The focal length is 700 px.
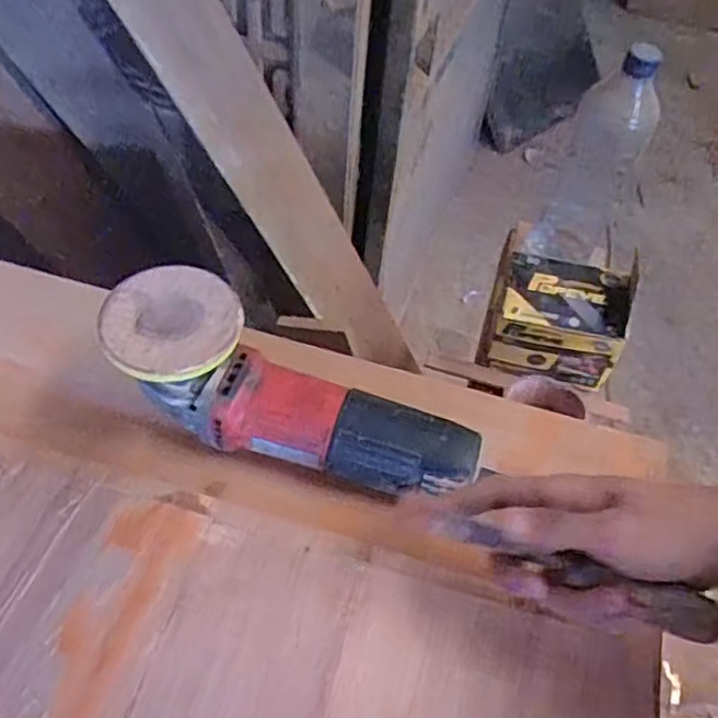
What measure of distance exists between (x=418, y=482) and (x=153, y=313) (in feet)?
0.681

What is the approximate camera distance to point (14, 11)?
2.519ft

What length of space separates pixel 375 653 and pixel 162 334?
0.238 meters

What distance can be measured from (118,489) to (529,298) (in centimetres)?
48.0

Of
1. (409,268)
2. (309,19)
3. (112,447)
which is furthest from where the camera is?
(409,268)

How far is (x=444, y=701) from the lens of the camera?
0.407m

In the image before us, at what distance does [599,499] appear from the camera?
0.361 metres

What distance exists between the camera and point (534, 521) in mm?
356

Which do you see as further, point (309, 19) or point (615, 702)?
point (309, 19)

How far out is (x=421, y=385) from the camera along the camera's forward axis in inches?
22.27

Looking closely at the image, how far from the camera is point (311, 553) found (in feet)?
1.495

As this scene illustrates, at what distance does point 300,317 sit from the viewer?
880 mm

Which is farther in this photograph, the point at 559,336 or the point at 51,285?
the point at 559,336

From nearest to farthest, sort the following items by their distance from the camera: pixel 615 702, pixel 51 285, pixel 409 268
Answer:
pixel 615 702 → pixel 51 285 → pixel 409 268

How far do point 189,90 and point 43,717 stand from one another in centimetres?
58.8

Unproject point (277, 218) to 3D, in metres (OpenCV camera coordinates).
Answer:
(-0.099, -0.171, 0.845)

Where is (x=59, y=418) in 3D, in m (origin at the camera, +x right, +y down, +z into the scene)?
(-0.225, 0.045, 0.522)

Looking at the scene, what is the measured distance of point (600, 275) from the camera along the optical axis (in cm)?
78.0

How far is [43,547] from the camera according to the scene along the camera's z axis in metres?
0.444

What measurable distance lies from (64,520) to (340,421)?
0.633ft

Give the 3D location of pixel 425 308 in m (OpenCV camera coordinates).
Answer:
(0.185, -0.142, 1.938)

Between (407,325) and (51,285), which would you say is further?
(407,325)

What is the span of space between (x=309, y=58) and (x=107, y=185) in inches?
12.84
